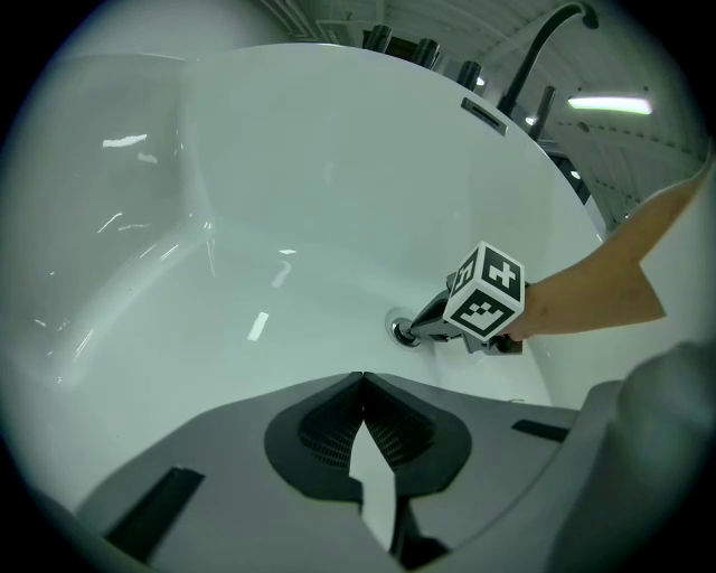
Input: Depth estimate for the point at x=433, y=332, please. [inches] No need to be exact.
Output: 11 in
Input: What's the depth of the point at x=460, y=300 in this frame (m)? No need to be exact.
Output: 0.16 m
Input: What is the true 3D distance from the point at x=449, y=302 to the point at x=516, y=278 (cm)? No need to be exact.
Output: 8 cm
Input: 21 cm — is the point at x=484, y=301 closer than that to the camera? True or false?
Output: True
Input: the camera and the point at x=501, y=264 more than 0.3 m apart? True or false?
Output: False
